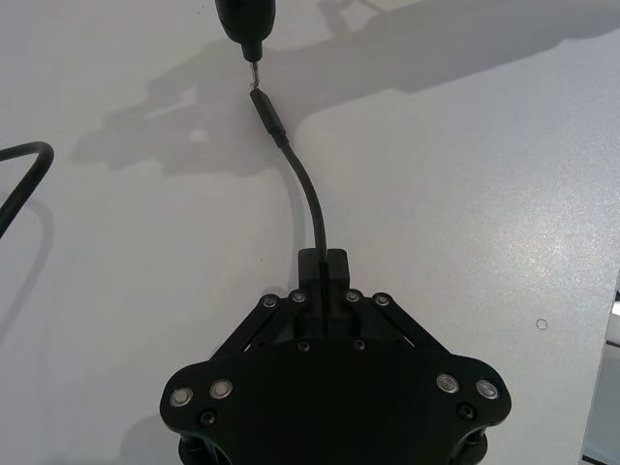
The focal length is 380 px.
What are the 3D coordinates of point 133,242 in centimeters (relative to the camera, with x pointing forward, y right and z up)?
(24.6, -11.4, -0.5)

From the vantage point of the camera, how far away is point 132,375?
0.210m

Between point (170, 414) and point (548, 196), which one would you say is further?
point (548, 196)

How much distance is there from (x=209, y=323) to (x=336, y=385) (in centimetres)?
13.3

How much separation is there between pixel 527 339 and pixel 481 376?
13.9 centimetres

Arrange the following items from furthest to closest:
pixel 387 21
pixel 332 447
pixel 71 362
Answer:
pixel 387 21, pixel 71 362, pixel 332 447

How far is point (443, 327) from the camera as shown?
21.9 cm

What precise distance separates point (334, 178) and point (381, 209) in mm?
38

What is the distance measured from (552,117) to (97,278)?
13.23 inches

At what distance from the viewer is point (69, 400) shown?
20.4 cm

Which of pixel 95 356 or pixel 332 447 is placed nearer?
pixel 332 447

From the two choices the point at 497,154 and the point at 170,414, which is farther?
the point at 497,154

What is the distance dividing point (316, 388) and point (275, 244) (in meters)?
0.146

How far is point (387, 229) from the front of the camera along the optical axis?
0.246 metres

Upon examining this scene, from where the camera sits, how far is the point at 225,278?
23.4 centimetres

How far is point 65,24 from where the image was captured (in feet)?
1.047

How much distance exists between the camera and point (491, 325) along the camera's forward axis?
222mm

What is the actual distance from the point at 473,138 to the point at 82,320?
0.285m

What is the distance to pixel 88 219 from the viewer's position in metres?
0.253

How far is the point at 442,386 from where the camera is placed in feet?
0.341

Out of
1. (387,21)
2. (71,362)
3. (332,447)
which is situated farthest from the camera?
(387,21)

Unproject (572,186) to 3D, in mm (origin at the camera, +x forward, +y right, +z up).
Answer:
(262, 183, 33)

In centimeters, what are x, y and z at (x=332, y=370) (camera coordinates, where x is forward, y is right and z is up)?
(10.9, 0.7, -3.9)
